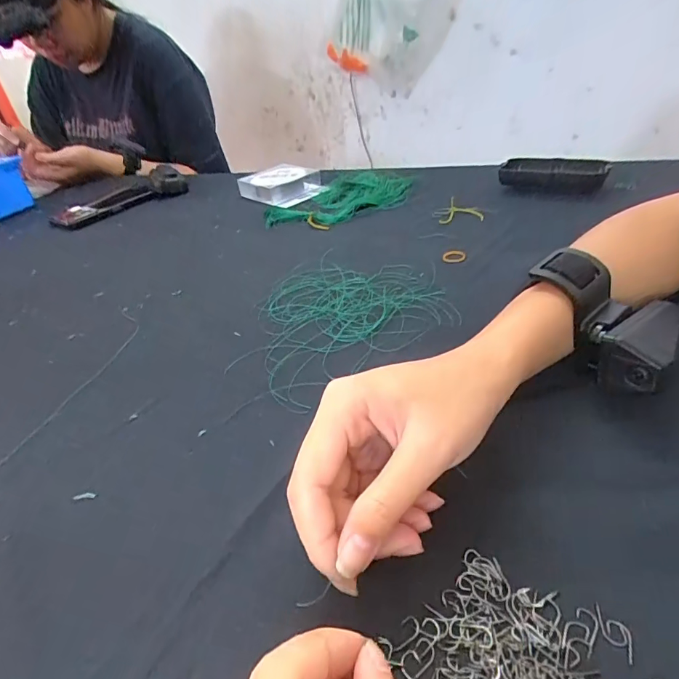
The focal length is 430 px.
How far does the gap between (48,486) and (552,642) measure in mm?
256

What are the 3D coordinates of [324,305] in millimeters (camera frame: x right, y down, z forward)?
(-12, -28, 359)

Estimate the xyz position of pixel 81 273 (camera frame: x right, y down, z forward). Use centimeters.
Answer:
(-28.5, -7.3, 47.6)

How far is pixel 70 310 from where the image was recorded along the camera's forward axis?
1.345ft

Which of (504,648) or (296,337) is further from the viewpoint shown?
(296,337)

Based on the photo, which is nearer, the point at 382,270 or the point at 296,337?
the point at 296,337

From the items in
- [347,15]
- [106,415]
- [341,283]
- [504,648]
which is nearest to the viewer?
[504,648]

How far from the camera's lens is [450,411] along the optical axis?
0.179m

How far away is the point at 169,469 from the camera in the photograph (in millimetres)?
243

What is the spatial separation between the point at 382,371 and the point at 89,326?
0.999 feet

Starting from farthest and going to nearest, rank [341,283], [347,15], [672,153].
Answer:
[672,153] → [347,15] → [341,283]

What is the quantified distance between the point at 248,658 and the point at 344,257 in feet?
1.052

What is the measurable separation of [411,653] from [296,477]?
0.076m

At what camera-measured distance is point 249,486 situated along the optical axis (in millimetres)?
227

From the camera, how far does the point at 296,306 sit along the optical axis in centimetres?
36.4

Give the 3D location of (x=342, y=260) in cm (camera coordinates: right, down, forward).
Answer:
(0.3, -7.5, 40.9)

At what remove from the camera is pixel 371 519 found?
16.3 centimetres

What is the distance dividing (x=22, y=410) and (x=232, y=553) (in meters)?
0.203

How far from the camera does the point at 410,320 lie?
325 millimetres

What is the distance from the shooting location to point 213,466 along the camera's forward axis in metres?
0.242

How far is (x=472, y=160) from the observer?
4.530 ft

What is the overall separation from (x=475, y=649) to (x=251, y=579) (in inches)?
3.77

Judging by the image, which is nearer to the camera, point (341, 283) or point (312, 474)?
point (312, 474)
